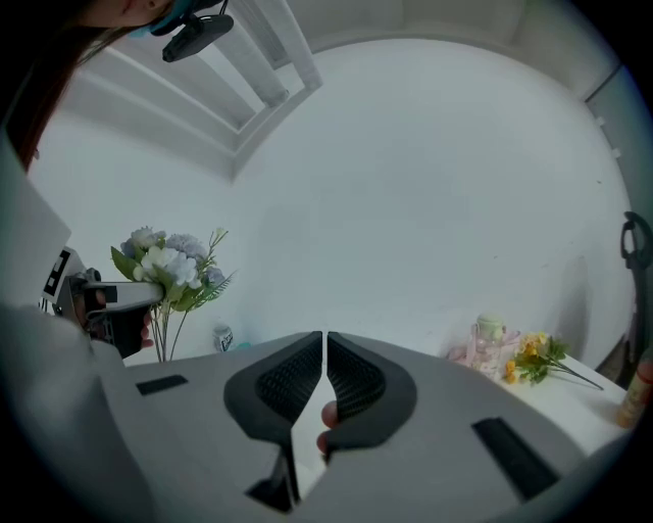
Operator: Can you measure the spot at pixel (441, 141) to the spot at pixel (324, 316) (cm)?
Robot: 73.7 cm
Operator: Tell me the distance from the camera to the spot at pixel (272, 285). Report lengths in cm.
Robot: 56.7 cm
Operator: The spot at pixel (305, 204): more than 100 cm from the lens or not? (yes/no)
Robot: no
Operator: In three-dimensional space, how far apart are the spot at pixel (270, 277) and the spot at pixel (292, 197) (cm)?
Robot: 31.2 cm
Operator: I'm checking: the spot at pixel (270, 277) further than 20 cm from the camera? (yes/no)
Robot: yes
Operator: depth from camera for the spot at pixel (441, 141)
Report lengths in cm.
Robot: 38.8 cm
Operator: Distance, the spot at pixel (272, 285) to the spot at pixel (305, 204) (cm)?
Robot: 32.4 cm
